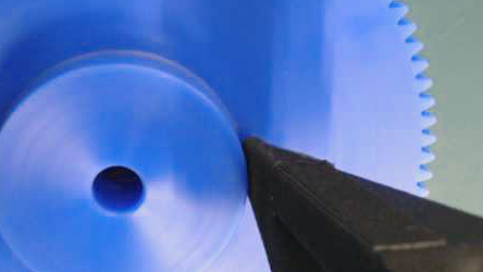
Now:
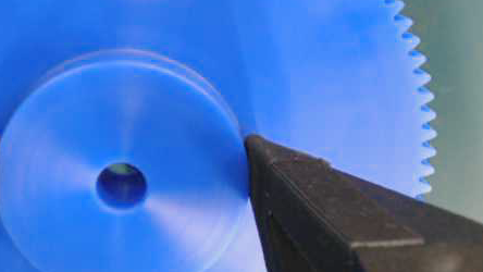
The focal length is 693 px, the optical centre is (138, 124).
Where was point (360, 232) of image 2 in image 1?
on the gripper
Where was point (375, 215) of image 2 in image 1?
on the gripper
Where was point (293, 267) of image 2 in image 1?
on the gripper
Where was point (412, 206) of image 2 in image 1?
on the gripper
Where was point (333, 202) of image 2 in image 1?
on the gripper
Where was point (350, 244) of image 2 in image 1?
on the gripper
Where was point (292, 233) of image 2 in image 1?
on the gripper
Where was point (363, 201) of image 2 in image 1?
on the gripper
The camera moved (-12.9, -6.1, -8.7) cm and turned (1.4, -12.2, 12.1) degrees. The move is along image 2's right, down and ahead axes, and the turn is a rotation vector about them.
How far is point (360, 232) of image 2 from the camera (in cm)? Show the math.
Match in image 1: it moves with the camera, so can't triangulate
Estimated depth ≈ 10.2 cm
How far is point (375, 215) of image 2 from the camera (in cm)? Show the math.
Match in image 1: it moves with the camera, so can't triangulate
Estimated depth ≈ 10.7 cm
